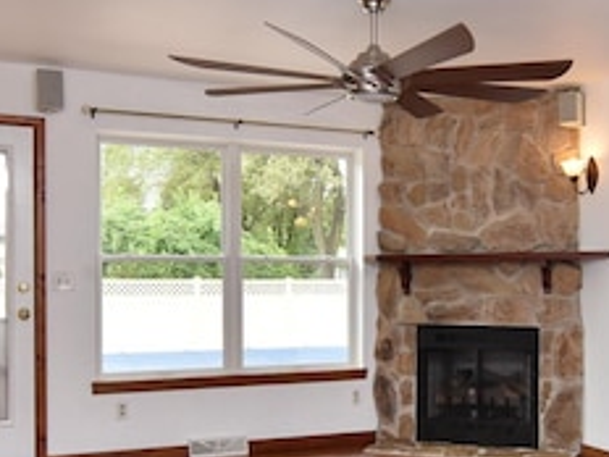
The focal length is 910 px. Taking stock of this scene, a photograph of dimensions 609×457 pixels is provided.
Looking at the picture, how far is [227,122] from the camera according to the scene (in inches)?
243

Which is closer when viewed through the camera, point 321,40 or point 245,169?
point 321,40

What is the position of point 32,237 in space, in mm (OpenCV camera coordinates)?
(-1646, 69, 5786)

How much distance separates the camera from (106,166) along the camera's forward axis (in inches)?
239

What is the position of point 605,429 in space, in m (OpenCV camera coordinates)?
(1.97, 1.32, 5.74)

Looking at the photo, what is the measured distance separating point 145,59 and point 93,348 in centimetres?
182

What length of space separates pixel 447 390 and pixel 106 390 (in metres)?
2.30

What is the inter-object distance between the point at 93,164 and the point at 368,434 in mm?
2635

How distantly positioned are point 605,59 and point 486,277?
66.5 inches

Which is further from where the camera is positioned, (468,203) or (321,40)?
(468,203)

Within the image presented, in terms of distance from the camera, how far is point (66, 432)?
578cm

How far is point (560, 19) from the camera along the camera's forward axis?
4.51 m

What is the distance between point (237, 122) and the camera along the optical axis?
617 cm

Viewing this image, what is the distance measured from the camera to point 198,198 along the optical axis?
624 centimetres

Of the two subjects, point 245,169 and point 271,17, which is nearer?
point 271,17

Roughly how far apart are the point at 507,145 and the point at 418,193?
70 cm

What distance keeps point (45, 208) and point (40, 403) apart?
1197 mm

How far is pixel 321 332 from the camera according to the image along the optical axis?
648 centimetres

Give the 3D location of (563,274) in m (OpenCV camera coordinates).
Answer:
(1.76, 0.31, 6.03)

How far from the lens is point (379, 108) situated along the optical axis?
6487 mm

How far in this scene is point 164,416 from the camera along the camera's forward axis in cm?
599
